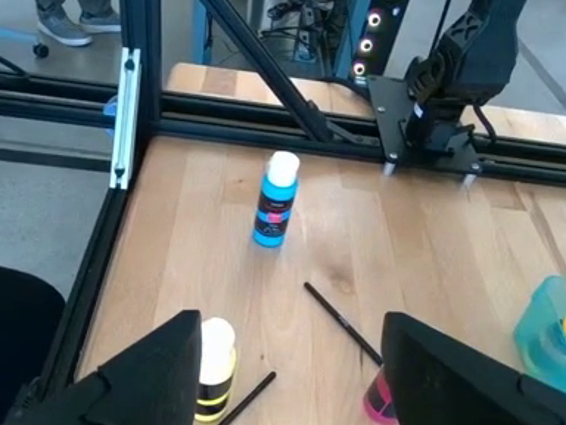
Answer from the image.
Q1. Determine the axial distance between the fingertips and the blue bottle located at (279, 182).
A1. 336 mm.

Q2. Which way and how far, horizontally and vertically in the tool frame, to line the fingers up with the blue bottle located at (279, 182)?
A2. Right: 13 mm, then down: 40 mm.

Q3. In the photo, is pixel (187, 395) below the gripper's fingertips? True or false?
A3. True.

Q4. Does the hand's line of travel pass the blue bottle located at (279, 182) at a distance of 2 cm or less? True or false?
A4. False.

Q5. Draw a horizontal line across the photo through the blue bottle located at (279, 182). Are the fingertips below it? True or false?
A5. True.

